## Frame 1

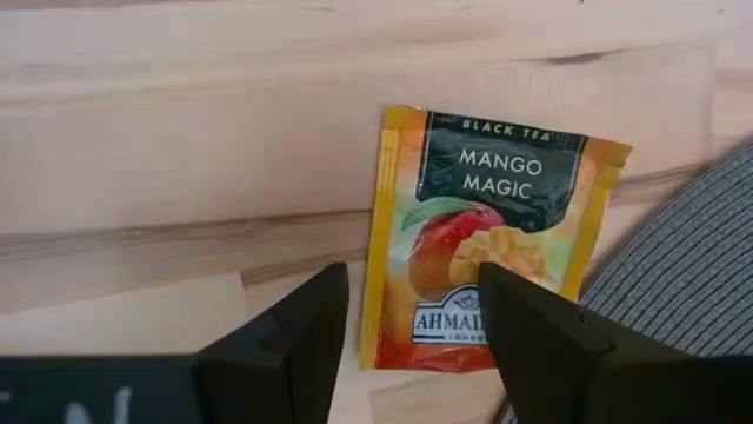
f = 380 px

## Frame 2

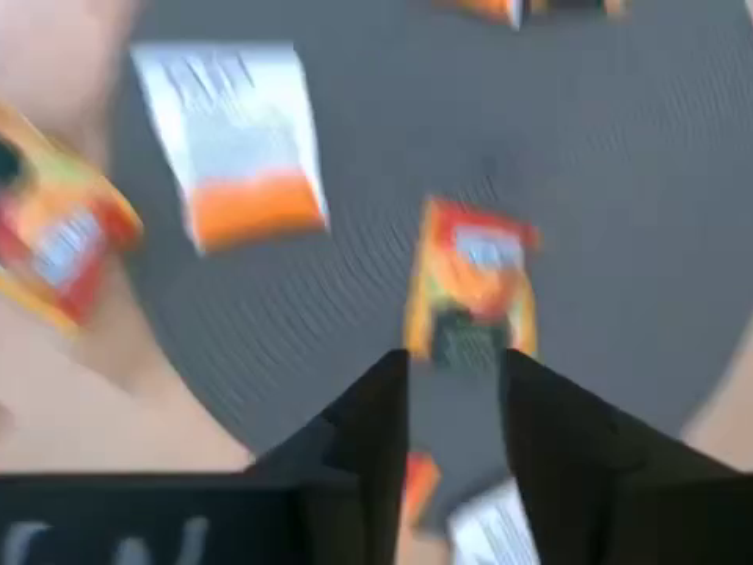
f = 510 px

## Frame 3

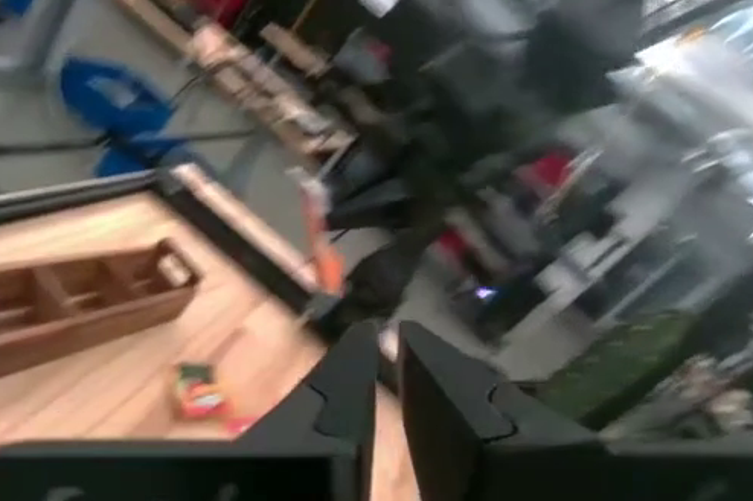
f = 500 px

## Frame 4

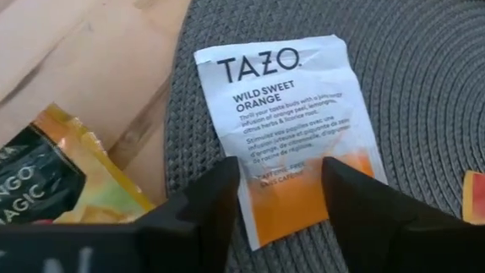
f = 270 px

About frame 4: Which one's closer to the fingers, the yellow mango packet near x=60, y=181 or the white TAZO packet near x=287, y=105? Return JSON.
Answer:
{"answer": "white TAZO packet"}
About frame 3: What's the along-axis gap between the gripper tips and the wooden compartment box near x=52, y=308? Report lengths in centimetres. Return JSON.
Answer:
{"answer_cm": 29.0}
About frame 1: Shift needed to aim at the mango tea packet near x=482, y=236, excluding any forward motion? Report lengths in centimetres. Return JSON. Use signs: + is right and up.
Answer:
{"right_cm": 1.9, "up_cm": 1.4}
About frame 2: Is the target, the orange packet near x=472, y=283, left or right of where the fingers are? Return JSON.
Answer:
{"answer": "right"}
